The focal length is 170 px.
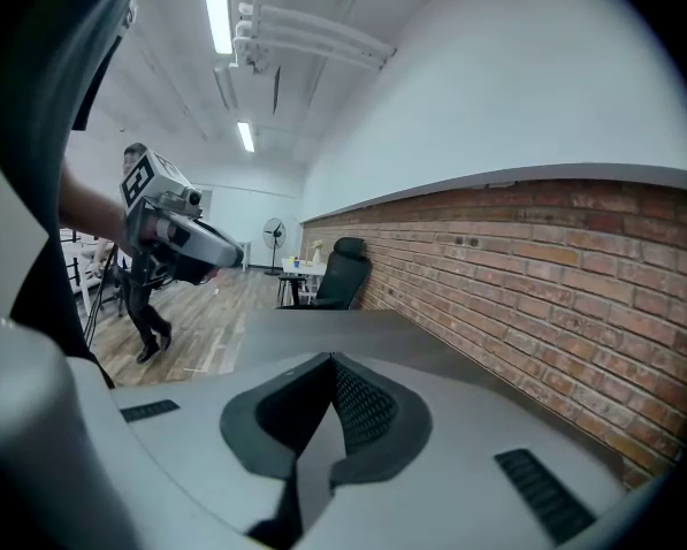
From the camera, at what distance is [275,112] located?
2003mm

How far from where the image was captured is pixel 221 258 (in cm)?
16.6

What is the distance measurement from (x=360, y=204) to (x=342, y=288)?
0.664 metres

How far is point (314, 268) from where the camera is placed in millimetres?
1837

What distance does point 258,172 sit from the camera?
3.571m

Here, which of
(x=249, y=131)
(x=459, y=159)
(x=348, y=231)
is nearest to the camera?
(x=459, y=159)

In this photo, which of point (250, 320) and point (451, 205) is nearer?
point (250, 320)

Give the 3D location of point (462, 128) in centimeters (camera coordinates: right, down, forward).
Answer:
(45.8, -55.4, 47.1)

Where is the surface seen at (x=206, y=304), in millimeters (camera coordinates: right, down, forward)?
(-1878, 416, 2008)

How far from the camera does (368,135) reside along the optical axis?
1.138 meters

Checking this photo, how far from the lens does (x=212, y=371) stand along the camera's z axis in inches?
41.34

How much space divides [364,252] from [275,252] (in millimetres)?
3260

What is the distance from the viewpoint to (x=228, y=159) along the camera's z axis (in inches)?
128.52

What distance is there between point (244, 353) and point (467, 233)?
90.6 cm

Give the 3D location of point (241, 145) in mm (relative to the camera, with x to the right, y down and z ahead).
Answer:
(-2448, -3120, 3220)

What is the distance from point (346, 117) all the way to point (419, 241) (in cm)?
183.8

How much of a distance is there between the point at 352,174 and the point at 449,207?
95.4cm

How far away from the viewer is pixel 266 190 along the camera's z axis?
3.729m

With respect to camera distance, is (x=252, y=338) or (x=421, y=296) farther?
(x=421, y=296)

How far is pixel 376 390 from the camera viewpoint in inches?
3.04

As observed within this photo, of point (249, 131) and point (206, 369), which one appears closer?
point (206, 369)

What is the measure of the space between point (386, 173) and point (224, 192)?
4250 mm

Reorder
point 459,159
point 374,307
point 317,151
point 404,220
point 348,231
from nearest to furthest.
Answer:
1. point 459,159
2. point 404,220
3. point 374,307
4. point 348,231
5. point 317,151
